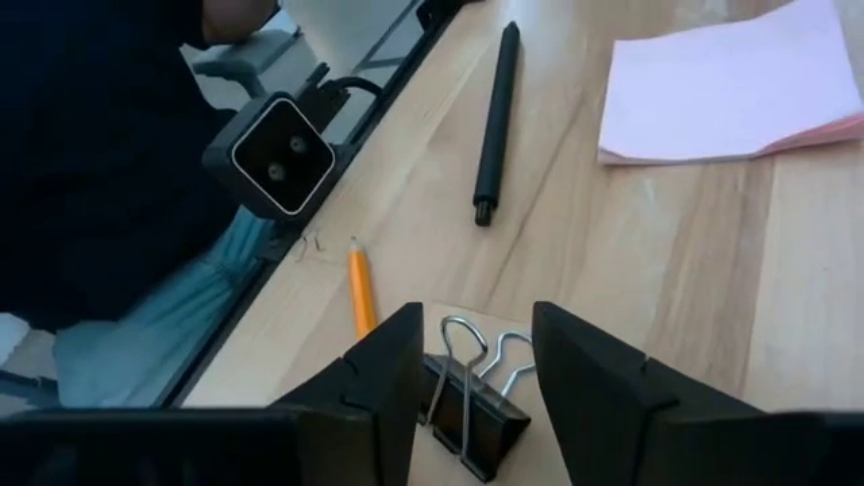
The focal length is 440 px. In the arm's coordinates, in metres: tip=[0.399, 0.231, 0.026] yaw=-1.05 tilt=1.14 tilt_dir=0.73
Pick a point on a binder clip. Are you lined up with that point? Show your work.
Binder clip: pixel (473, 407)
Where the gripper would land if it went straight down: (513, 372)
Offset right in the image ~ -0.011 m
Offset up in the image ~ -0.012 m
Image right, in the arm's axes = (cos(yaw), sin(yaw)) = (cos(-1.05), sin(-1.05)) = (0.498, -0.867)
Image up, in the arm's axes = (-sin(yaw), cos(yaw)) = (0.867, 0.498)
Move = offset right * image right + offset up * image up = -0.011 * (0.498, -0.867) + (-0.012) * (0.867, 0.498) = (-0.016, 0.004) m
Goal = tip + move = (0.399, 0.231) + (-0.016, 0.004) = (0.383, 0.235) m
Distance to move = sqrt((-0.016)**2 + 0.004**2) = 0.016 m
Lined up (within 0.02 m)? 0.016 < 0.02, so yes
